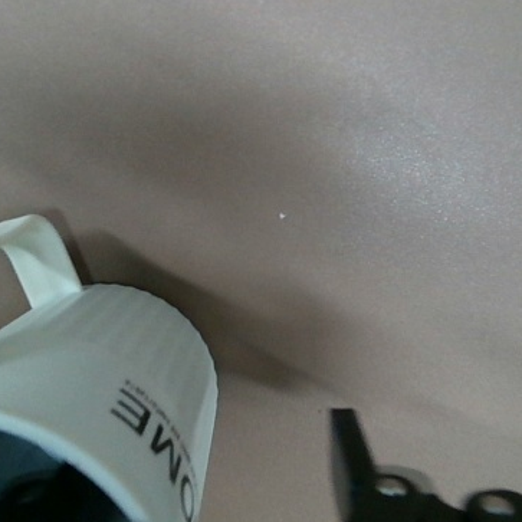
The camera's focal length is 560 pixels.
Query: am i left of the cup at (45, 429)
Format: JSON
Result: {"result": false}
